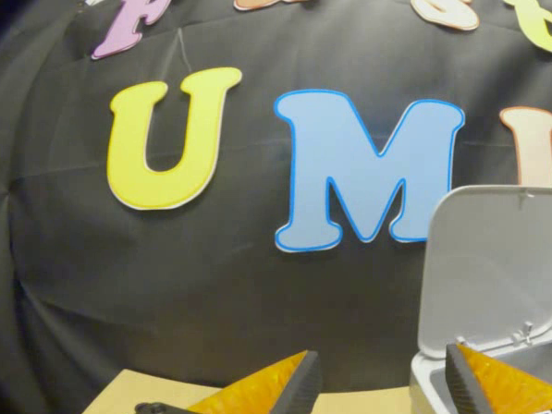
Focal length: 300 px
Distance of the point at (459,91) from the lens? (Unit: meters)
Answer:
Close to 0.509 meters.
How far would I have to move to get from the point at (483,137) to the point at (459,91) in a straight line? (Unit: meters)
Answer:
That's roughly 0.132 meters.
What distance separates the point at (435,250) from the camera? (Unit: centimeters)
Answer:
The depth is 23.5 centimeters.
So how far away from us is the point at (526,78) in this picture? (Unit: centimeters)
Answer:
It's roughly 46.7 centimeters from the lens.
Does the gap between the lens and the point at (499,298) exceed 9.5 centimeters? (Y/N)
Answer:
Y
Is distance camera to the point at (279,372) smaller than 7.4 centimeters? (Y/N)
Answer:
N
